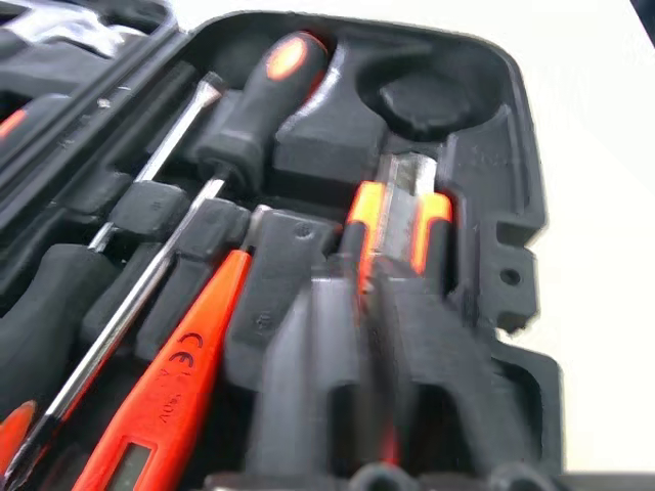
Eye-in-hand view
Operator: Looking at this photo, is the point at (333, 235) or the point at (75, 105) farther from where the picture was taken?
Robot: the point at (75, 105)
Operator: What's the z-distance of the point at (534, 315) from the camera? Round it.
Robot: 4 inches
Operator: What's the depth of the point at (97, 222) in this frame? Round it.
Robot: 5 inches
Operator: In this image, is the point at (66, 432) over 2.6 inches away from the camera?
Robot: yes
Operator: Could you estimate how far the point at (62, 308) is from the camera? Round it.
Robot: 4 inches
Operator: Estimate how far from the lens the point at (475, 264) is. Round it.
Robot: 4 inches
